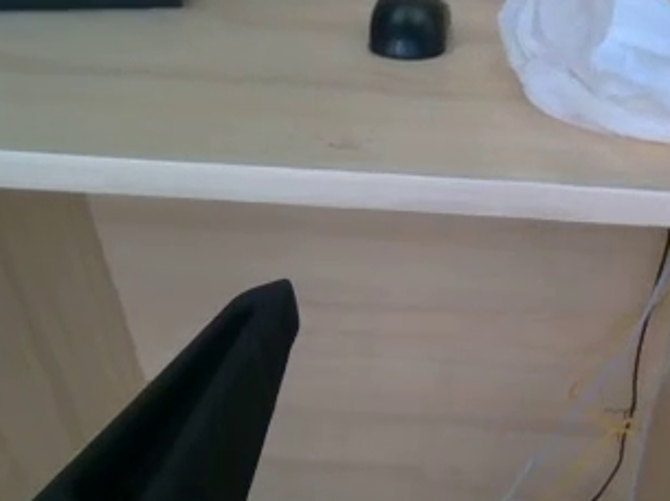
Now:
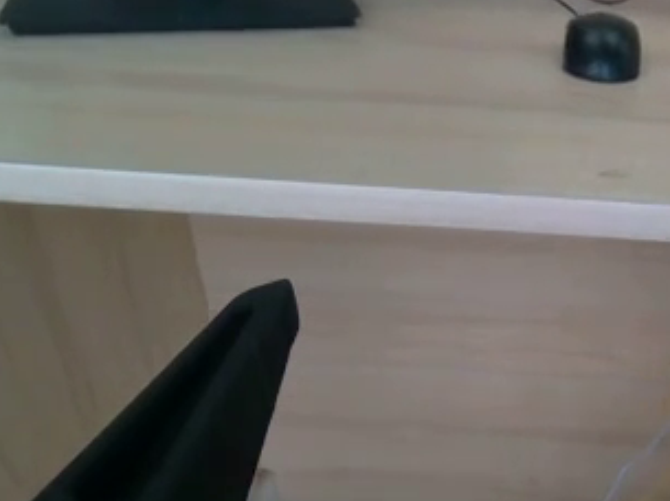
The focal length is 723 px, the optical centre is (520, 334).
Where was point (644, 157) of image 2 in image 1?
[396, 128]
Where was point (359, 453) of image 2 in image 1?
[278, 439]
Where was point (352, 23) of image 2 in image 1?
[179, 3]
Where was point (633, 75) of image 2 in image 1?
[437, 52]
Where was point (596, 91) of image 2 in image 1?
[399, 68]
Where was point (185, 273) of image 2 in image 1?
[84, 257]
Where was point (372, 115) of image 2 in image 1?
[143, 88]
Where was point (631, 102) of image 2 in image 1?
[420, 77]
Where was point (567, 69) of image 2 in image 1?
[371, 47]
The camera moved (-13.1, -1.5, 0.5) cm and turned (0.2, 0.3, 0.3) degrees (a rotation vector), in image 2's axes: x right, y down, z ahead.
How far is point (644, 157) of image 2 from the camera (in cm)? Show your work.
In image 1: (396, 128)
Lens distortion: small
With the camera's turn undone = (396, 128) rotated by (-0.2, -0.3, -0.3) degrees = (391, 131)
Disparity in x = 391 - 644 = -253 px
Pixels from centre = 391 - 520 = -129 px
Depth = (focal length * move right - pixels from centre * move ahead) / disparity = (723 * (-13.1) - (-129) * 0.5) / (-253) = (-9471.3 - (-64.5)) / (-253) = -9406.8 / (-253) = 37.2 cm
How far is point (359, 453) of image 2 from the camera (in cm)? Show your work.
In image 1: (278, 439)
Lens distortion: small
With the camera's turn undone = (278, 439) rotated by (-0.2, -0.3, -0.3) degrees = (274, 443)
Disparity in x = 274 - 359 = -85 px
Pixels from centre = 274 - 520 = -246 px
Depth = (focal length * move right - pixels from centre * move ahead) / disparity = (723 * (-13.1) - (-246) * 0.5) / (-85) = (-9471.3 - (-123)) / (-85) = -9348.3 / (-85) = 110.0 cm
